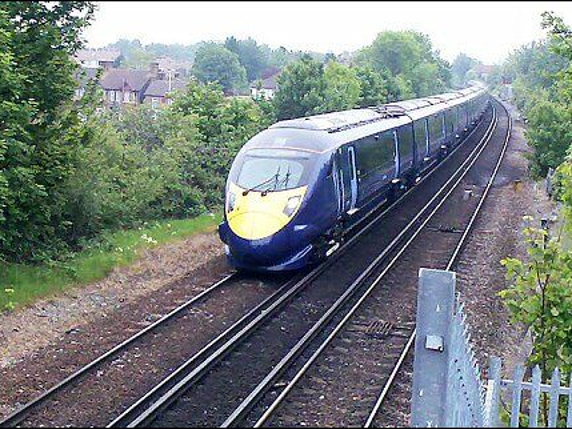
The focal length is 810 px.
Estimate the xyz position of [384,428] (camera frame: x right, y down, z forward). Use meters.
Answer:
(1.09, 2.37, 9.01)

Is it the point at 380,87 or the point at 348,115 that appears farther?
the point at 380,87

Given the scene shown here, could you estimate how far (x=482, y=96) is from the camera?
62.0 m

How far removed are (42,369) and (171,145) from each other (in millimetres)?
13269

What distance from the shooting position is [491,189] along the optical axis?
93.5ft

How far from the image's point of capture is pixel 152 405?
906 centimetres

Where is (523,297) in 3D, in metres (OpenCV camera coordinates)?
(1.92, 0.68, 6.65)

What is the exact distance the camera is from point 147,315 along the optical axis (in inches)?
505

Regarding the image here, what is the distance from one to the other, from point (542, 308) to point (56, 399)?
5611mm

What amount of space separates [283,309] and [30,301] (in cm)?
406

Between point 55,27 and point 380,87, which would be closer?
point 55,27

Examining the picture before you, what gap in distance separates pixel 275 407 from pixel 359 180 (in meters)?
8.65

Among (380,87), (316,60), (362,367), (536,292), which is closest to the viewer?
(536,292)

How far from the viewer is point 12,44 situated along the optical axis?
44.9 ft

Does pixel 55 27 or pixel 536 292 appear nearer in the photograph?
pixel 536 292

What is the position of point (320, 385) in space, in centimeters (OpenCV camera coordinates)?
(43, 215, 1016)

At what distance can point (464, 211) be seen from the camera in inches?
926

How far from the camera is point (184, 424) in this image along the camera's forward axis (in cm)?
885

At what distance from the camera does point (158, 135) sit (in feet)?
80.0

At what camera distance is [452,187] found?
28153 mm

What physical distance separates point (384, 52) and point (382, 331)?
6132 cm

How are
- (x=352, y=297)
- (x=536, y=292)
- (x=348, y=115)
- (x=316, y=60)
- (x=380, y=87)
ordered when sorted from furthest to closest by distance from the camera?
1. (x=380, y=87)
2. (x=316, y=60)
3. (x=348, y=115)
4. (x=352, y=297)
5. (x=536, y=292)

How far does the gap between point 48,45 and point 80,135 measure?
70.4 inches
